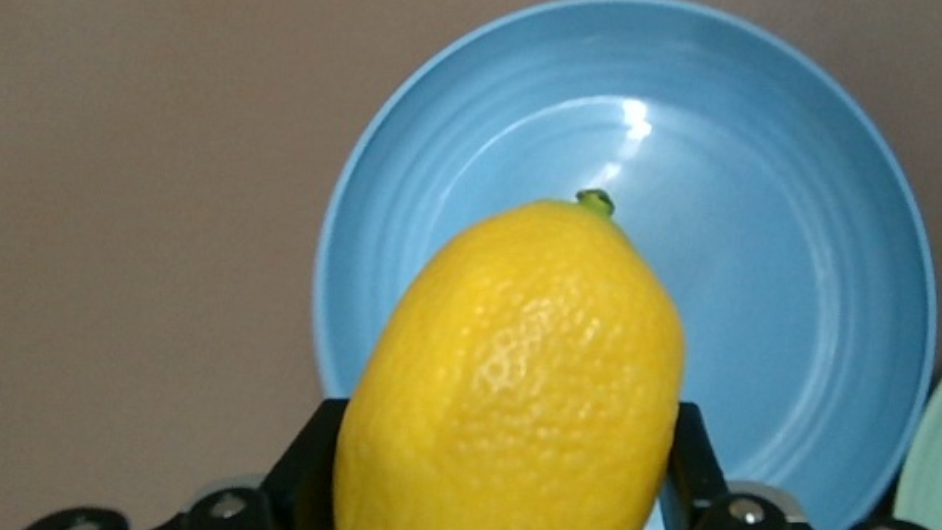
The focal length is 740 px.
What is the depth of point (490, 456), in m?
0.11
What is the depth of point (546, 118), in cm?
26.7
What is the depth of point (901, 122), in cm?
27.6
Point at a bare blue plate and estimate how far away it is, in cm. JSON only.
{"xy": [775, 265], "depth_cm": 25.5}
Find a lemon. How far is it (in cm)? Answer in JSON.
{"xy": [511, 415], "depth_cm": 11.4}
